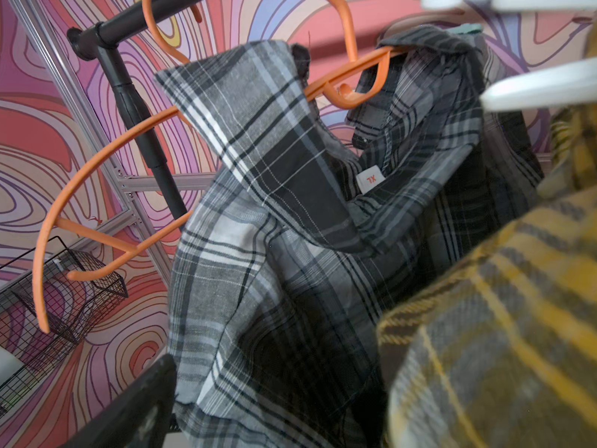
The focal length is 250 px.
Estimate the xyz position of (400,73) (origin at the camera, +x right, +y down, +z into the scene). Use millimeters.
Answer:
(78, -108, 194)

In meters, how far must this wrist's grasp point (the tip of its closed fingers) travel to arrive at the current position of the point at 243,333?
0.046

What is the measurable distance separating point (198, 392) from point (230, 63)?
159 millimetres

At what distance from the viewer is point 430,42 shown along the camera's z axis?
0.158 metres

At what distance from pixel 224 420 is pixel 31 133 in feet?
2.392

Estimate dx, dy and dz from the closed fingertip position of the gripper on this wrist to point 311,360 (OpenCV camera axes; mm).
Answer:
(9, 27, 58)

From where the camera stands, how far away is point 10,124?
1.626ft

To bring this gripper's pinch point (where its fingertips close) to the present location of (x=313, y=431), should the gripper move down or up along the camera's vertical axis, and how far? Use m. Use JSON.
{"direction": "down", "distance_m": 0.042}

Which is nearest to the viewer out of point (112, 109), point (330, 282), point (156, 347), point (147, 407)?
point (147, 407)

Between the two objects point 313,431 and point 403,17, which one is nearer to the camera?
point 313,431

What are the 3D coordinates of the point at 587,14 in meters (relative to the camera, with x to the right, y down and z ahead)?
(0.340, -0.229, 0.303)

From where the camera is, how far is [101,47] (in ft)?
0.894

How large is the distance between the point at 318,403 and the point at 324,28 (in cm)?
47.4

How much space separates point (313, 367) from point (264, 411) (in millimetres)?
41

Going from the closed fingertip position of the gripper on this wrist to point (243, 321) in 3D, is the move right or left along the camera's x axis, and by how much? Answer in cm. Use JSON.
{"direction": "left", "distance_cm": 2.8}

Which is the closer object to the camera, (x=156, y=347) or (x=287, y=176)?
(x=287, y=176)

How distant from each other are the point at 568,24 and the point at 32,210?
954 millimetres

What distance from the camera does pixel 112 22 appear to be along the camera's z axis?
0.251m

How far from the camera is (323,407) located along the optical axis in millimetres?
68

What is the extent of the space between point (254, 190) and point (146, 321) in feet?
2.803

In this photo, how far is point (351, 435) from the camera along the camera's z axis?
0.502ft

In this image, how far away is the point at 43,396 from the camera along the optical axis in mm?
555

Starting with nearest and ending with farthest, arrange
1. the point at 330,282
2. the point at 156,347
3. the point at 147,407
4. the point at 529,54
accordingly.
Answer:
the point at 147,407, the point at 330,282, the point at 529,54, the point at 156,347

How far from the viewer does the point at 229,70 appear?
0.400ft

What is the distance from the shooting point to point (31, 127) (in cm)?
52.7

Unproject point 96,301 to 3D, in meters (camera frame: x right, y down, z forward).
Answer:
(-0.528, 0.188, 0.639)

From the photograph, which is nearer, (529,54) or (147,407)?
(147,407)
